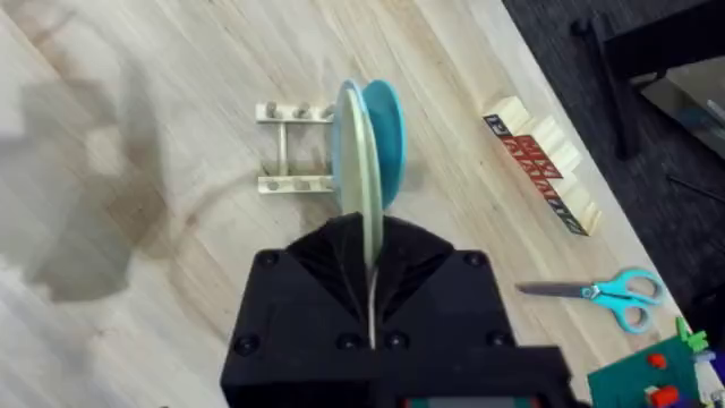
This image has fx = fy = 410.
which is nearer, the blue plate @ <385, 129> or the rack @ <297, 147> -> The blue plate.
Pixel <465, 44> or pixel <690, 189>, farther from camera? -> Pixel <690, 189>.
Pixel <275, 83> or pixel <615, 261>: which one is farther away from the camera? -> Pixel <615, 261>.
I'd like to know which is nearer the camera: pixel <471, 111> or pixel <177, 110>. -> Pixel <177, 110>.
Depth of pixel <506, 197> from the viewer? -> Around 47.3 centimetres.
If you stretched a string from the rack @ <297, 147> straight to the blue plate @ <385, 129>, how long would it be? -> Around 11.2 centimetres.
Distance, pixel <690, 189> to pixel <471, 111>? -> Around 167.1 centimetres.
